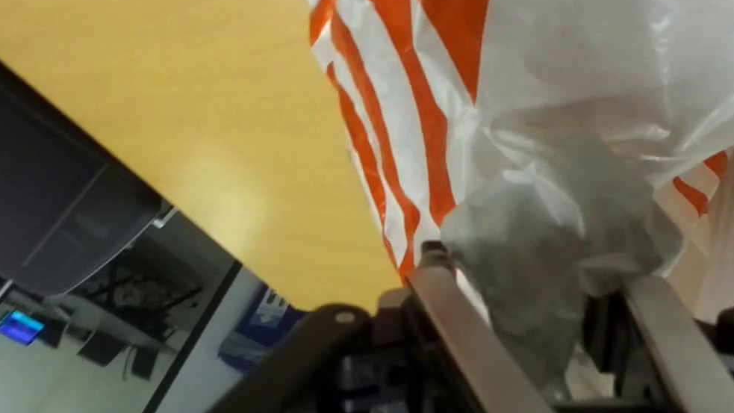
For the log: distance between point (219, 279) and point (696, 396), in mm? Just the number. 3396
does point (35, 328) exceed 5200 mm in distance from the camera No.
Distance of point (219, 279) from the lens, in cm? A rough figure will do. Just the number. 333
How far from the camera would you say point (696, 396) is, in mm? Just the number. 84
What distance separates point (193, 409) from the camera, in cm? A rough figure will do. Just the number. 283
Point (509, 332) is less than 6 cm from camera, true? No.
